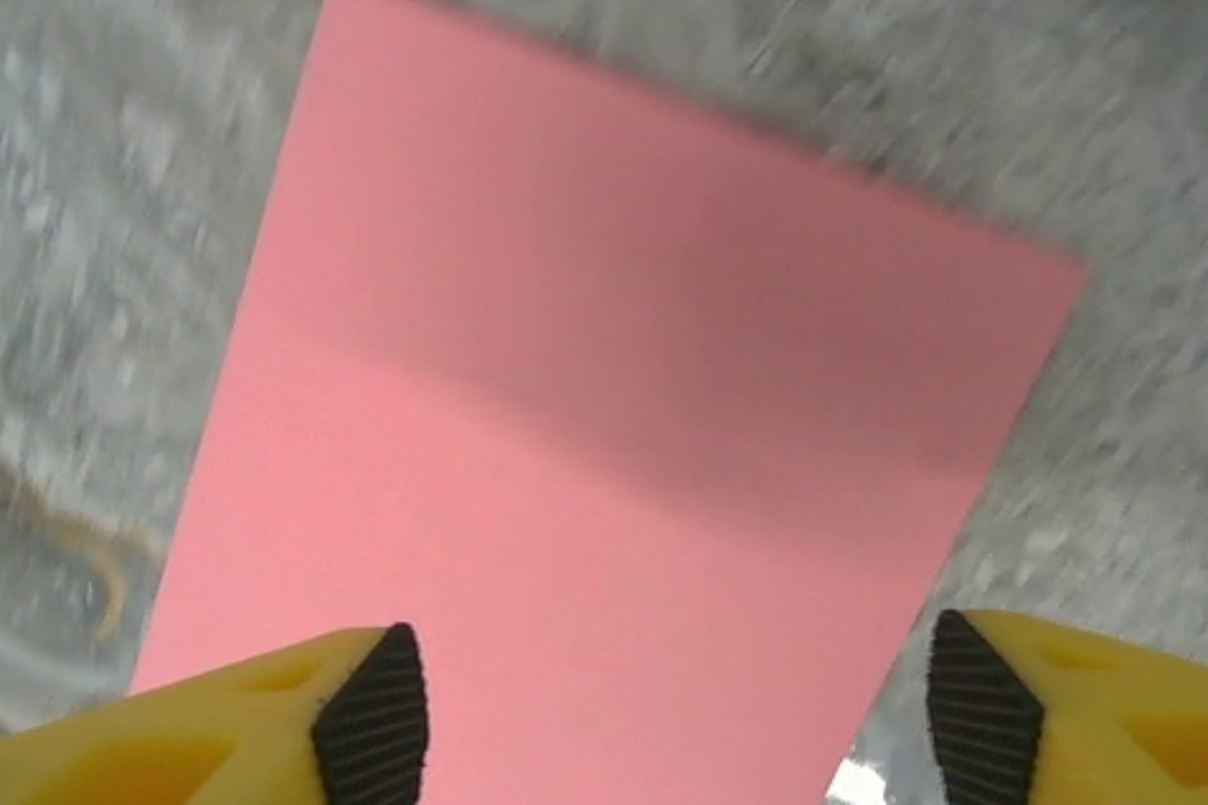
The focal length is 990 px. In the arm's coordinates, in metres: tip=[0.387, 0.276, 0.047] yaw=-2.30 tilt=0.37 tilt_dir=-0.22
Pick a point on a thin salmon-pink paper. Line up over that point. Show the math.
Thin salmon-pink paper: at (630, 399)
Where the gripper would land: (721, 543)
Error right in the image ≈ -0.011 m
Error up in the image ≈ 0.018 m
Image right, in the arm's axes = (cos(yaw), sin(yaw)) = (cos(-2.30), sin(-2.30)) = (-0.666, -0.746)
Image up, in the arm's axes = (-sin(yaw), cos(yaw)) = (0.746, -0.666)
Move = error right · image right + error up · image up = -0.011 · (-0.666, -0.746) + 0.018 · (0.746, -0.666) = (0.021, -0.004) m
New position = tip + move = (0.387, 0.276) + (0.021, -0.004) = (0.408, 0.272) m
Length of the move = √(0.021² + (-0.004)²) = 0.021 m
Lined up already (within 0.02 m)? 0.021 ≥ 0.02, so no
